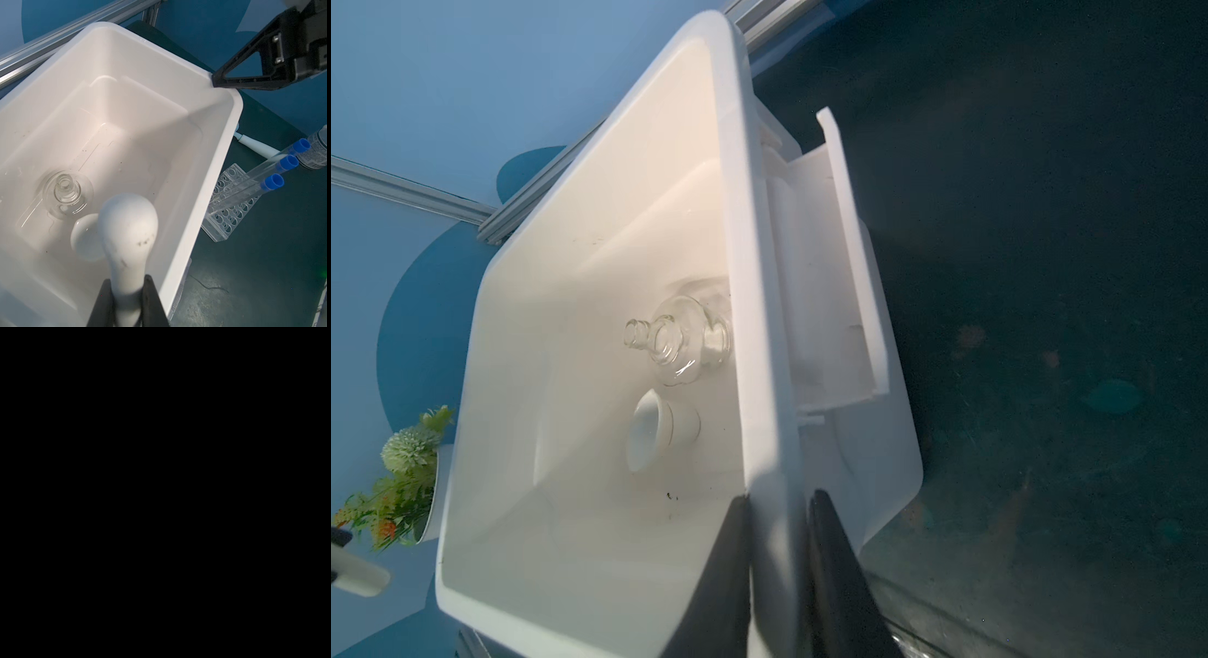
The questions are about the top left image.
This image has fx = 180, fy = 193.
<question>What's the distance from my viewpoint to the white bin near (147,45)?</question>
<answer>26.5 cm</answer>
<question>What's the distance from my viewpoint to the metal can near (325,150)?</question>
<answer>47.7 cm</answer>
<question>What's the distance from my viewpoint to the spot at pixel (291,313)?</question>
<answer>35.1 cm</answer>
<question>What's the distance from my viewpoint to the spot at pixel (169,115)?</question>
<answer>32.3 cm</answer>
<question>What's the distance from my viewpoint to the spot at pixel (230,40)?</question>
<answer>57.1 cm</answer>
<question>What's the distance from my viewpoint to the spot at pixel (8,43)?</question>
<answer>29.7 cm</answer>
